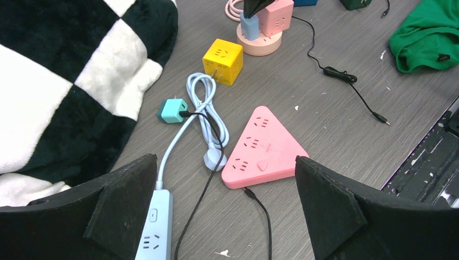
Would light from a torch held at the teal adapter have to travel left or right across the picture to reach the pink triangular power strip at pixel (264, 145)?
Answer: right
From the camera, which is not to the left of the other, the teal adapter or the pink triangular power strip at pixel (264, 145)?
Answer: the pink triangular power strip
